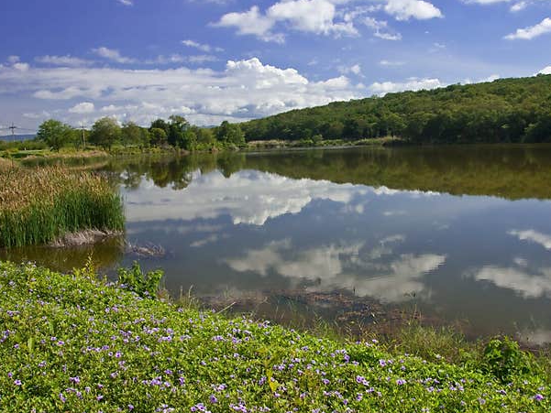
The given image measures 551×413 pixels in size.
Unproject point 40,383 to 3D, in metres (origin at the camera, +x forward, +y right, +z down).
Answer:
(4.82, -2.21, 1.68)

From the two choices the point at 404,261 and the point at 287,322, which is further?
the point at 404,261

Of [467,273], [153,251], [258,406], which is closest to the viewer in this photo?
[258,406]

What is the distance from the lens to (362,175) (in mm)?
39900

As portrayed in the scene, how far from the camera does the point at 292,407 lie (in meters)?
4.38

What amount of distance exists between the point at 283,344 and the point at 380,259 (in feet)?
25.7

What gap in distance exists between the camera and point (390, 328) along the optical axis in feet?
27.6

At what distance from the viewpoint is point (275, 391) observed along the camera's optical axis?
4669 mm

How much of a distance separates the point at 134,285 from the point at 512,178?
99.8 feet

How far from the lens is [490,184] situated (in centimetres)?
2988

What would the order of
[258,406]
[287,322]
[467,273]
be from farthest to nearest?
[467,273] → [287,322] → [258,406]

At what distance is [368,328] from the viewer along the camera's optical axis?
8440mm

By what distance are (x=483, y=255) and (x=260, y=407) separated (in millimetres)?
10567

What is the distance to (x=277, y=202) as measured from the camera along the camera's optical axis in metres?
25.8

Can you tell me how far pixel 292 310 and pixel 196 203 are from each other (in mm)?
18177

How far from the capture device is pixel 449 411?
4338 mm

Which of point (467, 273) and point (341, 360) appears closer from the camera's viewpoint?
point (341, 360)

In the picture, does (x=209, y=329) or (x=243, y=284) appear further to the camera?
(x=243, y=284)

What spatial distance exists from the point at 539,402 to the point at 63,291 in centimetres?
676

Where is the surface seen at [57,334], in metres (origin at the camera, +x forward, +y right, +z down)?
(6.08, -2.59, 1.53)

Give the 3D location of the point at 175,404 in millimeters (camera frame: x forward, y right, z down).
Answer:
(4440, -881, 1759)

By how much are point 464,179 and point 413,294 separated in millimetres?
25983

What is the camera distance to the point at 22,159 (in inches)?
2588
